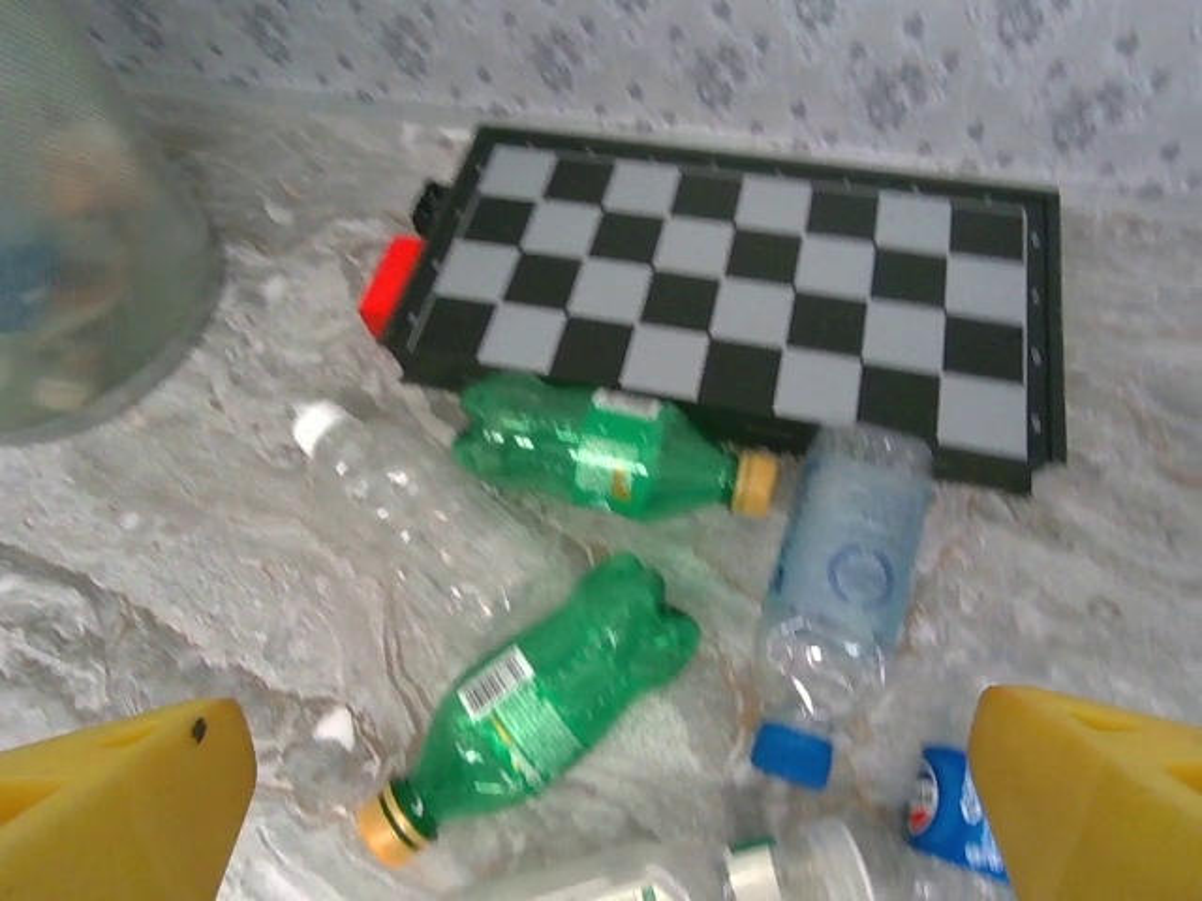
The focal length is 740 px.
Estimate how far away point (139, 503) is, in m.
0.419
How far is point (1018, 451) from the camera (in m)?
0.348
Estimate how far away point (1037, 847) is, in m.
0.081
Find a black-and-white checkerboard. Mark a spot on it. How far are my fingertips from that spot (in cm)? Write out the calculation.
Where the fingertips would meet: pixel (611, 728), depth ≈ 9.3 cm
Black-and-white checkerboard: pixel (752, 303), depth ≈ 39.9 cm
Forward = object depth - fingertip depth = 39.9 - 9.3 = 30.6 cm
Right of the fingertips ≈ 8.0 cm
Down from the fingertips ≈ -11.6 cm
Straight-line distance = √(forward² + right² + down²) = √(30.6² + 8.0² + (-11.6)²) = 33.7 cm
